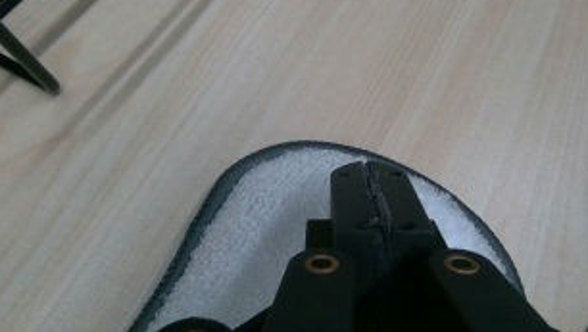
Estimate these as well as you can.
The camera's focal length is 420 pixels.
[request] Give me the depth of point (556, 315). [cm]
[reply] 12.3 centimetres.
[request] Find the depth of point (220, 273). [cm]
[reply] 10.0 centimetres.
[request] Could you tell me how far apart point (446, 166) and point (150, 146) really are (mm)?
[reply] 99 millimetres.
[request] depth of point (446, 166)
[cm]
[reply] 14.1 centimetres.
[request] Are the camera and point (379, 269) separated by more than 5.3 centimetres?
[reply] Yes.
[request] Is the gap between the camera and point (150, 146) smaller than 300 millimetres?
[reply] Yes.
